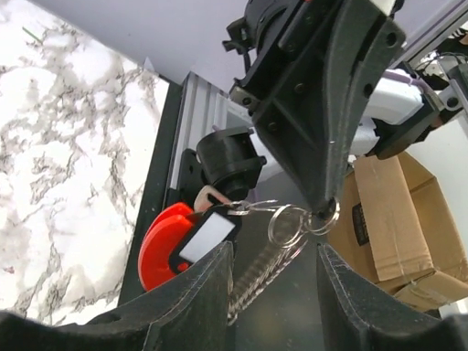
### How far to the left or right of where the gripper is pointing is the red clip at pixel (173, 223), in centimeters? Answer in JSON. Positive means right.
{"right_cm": -5.6}

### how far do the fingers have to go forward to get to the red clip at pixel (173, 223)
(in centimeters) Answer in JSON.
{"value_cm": 3.4}

